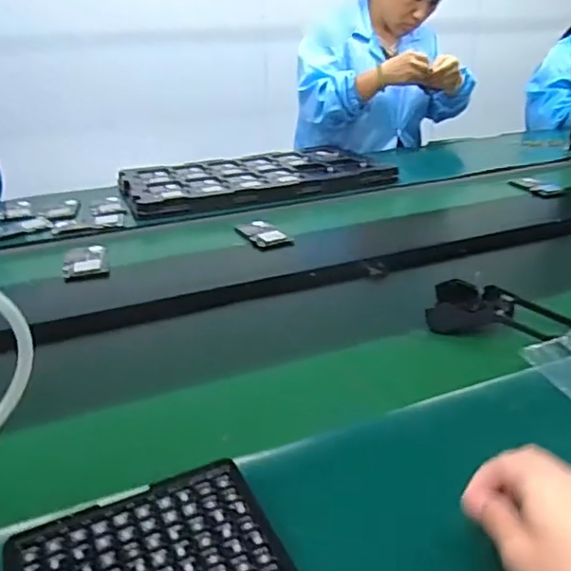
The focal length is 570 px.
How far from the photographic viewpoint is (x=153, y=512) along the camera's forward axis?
39.7cm

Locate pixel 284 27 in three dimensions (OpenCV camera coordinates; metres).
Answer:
(-0.006, -1.154, 2.549)

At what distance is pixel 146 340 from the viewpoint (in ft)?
2.441

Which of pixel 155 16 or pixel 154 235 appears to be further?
pixel 155 16

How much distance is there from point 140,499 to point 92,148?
220.8 centimetres

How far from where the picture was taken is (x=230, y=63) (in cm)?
252.4

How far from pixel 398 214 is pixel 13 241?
72.6 cm

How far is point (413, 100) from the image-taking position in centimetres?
164.8

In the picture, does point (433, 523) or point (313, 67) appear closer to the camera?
point (433, 523)

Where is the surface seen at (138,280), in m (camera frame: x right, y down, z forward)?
(-0.233, -0.008, 0.903)

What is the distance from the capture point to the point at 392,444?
0.473 metres

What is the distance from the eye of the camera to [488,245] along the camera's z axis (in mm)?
974

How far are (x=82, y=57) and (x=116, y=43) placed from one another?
0.173 m

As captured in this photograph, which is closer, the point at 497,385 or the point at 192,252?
the point at 497,385

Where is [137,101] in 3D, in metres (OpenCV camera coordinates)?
(-0.602, -0.744, 2.316)

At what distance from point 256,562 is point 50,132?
2.095 metres

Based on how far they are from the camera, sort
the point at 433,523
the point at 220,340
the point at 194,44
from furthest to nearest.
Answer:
the point at 194,44, the point at 220,340, the point at 433,523

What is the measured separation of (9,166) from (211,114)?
92.8 cm

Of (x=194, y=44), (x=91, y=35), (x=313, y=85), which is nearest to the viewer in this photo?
(x=313, y=85)

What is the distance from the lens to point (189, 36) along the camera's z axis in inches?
92.68

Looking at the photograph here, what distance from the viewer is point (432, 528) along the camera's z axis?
16.69 inches

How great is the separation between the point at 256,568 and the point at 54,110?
2057 mm

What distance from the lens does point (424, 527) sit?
16.75 inches
